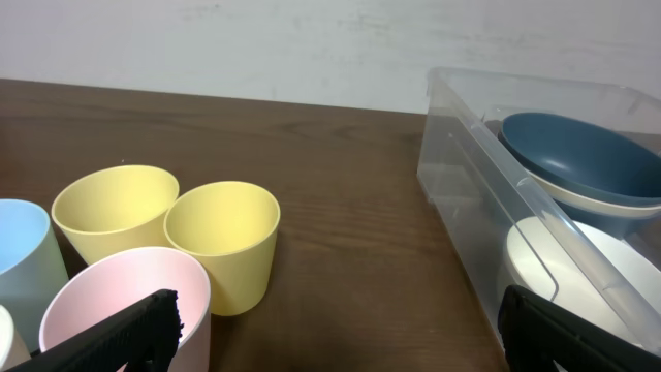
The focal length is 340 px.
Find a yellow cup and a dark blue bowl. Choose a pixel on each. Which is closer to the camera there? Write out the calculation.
Yellow cup: at (223, 217), depth ≈ 27.4 cm
Dark blue bowl: at (576, 154), depth ≈ 40.5 cm
Depths: 27.4 < 40.5
Answer: yellow cup
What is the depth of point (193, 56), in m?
0.553
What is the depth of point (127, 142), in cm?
44.7
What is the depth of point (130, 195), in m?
0.271
